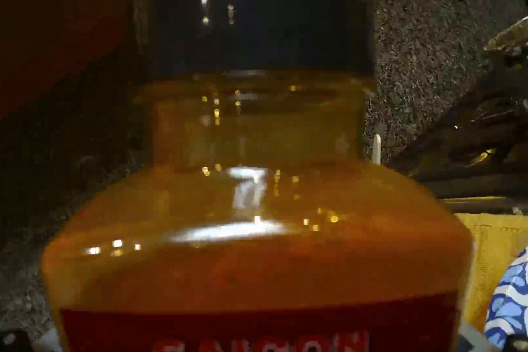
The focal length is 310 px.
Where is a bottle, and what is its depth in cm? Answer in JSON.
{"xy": [254, 296], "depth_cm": 5.0}
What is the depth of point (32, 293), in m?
0.439
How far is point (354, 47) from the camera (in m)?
0.063
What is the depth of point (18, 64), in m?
0.355
